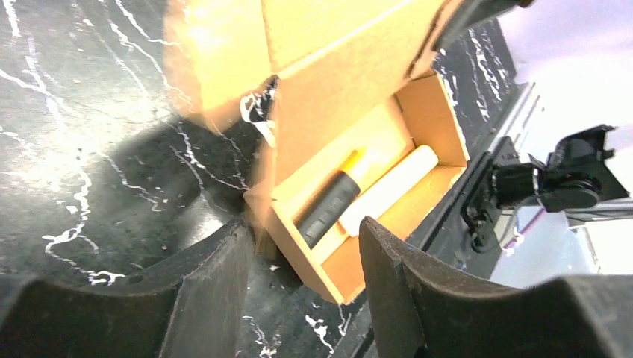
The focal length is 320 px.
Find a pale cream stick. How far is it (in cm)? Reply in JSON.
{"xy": [410, 171], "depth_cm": 30.8}
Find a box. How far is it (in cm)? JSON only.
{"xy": [345, 52], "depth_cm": 13.3}
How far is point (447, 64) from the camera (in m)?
0.441
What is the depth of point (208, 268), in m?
0.086
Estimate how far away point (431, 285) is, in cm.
6.7
